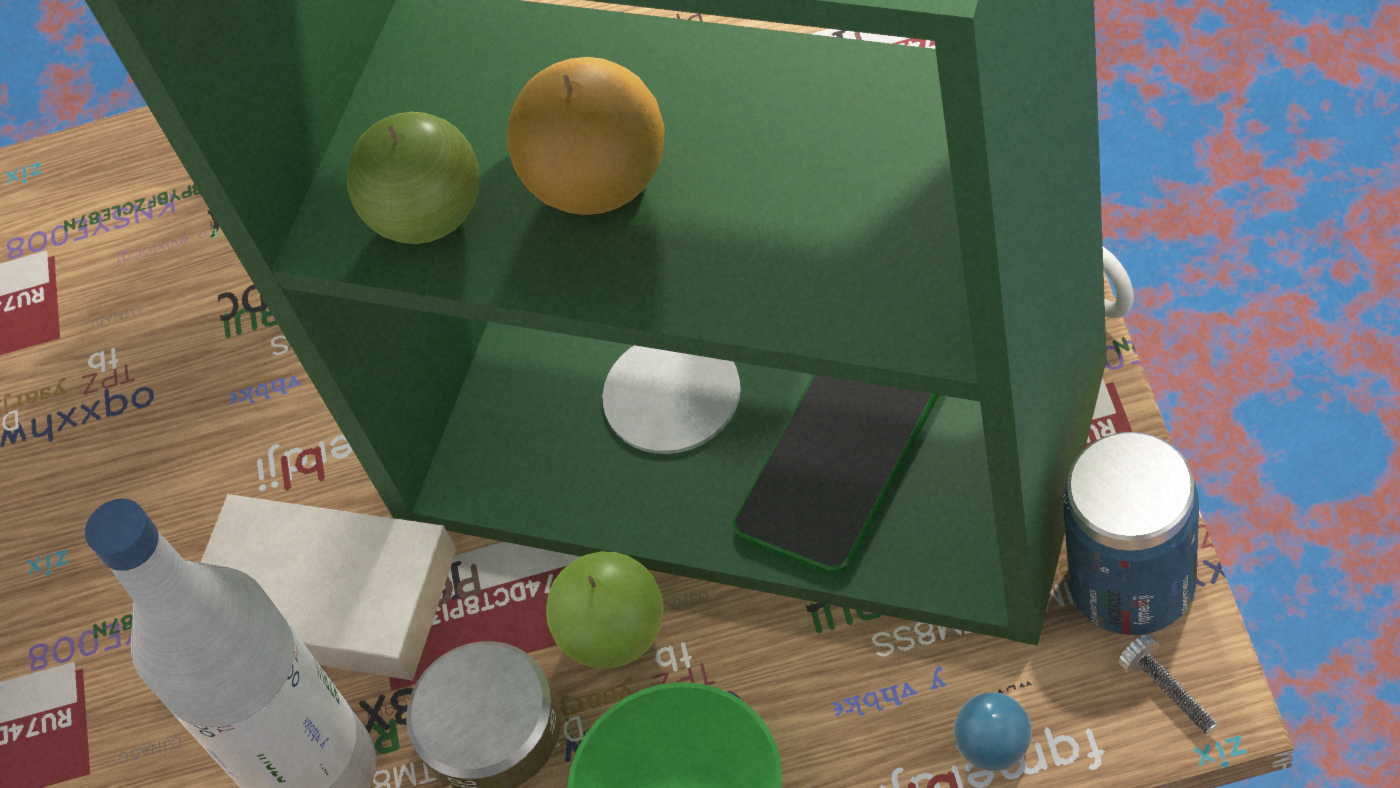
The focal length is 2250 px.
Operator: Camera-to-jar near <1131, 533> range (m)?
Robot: 1.18 m
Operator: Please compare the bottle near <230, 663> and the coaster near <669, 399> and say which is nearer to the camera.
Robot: The bottle
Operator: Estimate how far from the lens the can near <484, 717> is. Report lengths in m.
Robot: 1.28 m
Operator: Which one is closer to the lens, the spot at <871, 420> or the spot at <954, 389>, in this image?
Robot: The spot at <954, 389>
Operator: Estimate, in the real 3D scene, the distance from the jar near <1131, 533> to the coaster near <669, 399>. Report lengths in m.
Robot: 0.33 m
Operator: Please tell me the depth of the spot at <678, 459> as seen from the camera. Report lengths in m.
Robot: 1.37 m
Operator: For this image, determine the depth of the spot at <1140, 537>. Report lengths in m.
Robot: 1.18 m
